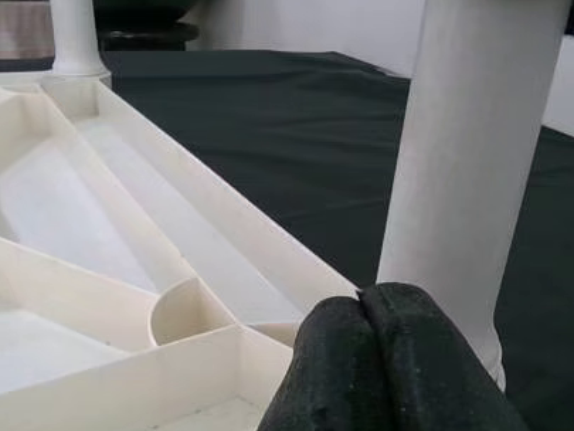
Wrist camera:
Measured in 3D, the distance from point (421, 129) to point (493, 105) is 0.8 inches.
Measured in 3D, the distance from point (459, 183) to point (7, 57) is 52.7 inches.
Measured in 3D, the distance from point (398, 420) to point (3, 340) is 8.2 inches.
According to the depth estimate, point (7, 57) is 50.9 inches from the camera.
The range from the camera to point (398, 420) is 2.5 inches.
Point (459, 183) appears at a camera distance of 6.3 inches.
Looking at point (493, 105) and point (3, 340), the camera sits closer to point (493, 105).
